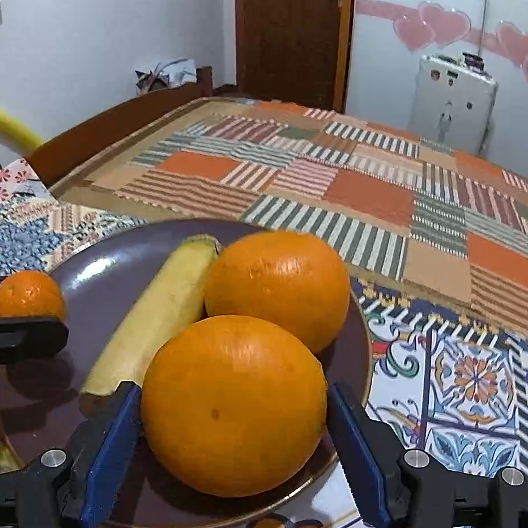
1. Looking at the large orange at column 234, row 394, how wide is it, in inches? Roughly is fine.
~2in.
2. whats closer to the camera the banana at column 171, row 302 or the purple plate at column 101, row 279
The banana.
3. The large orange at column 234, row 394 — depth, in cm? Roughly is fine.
~10cm.
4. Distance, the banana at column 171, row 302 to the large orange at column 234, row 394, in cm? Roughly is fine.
~7cm.
